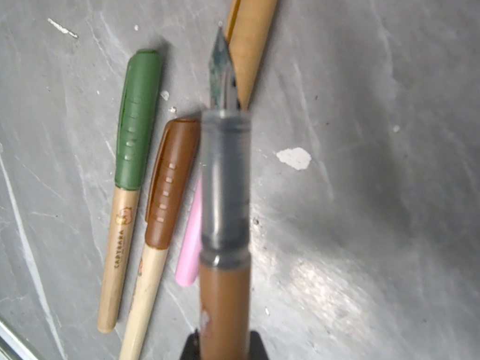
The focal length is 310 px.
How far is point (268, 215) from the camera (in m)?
0.137
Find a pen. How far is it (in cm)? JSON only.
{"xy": [145, 63], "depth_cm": 12.9}
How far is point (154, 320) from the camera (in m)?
0.166
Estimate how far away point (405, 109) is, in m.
0.114
